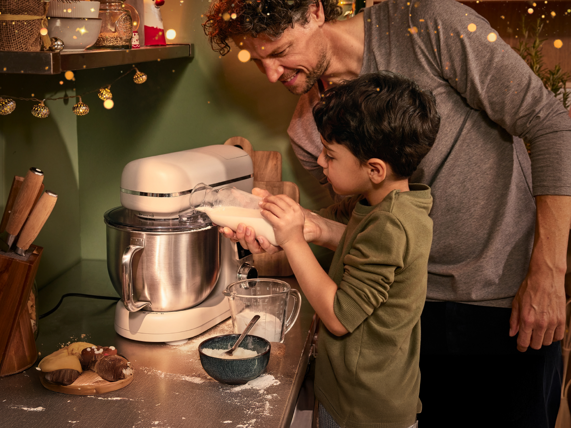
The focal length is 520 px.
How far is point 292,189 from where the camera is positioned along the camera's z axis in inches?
61.3

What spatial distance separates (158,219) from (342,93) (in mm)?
444

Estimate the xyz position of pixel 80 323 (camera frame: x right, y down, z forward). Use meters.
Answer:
(-0.48, 0.26, 1.23)

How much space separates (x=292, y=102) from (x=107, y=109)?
570 millimetres

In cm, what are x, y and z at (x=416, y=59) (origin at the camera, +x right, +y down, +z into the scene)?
(27, -32, 109)

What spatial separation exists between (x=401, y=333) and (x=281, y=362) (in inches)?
10.3

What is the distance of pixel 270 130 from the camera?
156cm

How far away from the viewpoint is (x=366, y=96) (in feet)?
2.92

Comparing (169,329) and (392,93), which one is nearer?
(392,93)

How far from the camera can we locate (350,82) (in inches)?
36.6

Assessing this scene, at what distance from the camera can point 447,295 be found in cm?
115

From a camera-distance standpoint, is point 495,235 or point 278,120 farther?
point 278,120

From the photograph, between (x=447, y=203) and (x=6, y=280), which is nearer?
(x=6, y=280)

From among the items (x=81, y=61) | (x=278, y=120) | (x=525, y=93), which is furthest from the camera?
(x=278, y=120)

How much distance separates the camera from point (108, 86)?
1545 millimetres

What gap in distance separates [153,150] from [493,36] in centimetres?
102

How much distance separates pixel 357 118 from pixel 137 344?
25.4 inches

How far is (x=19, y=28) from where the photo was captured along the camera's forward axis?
714 millimetres

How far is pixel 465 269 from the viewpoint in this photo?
1123 mm

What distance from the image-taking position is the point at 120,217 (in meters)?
1.10

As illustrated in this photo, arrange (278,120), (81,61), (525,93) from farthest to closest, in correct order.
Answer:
1. (278,120)
2. (525,93)
3. (81,61)

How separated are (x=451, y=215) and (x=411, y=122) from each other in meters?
0.33

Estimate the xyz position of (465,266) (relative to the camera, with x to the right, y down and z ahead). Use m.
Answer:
(0.39, 0.11, 1.13)
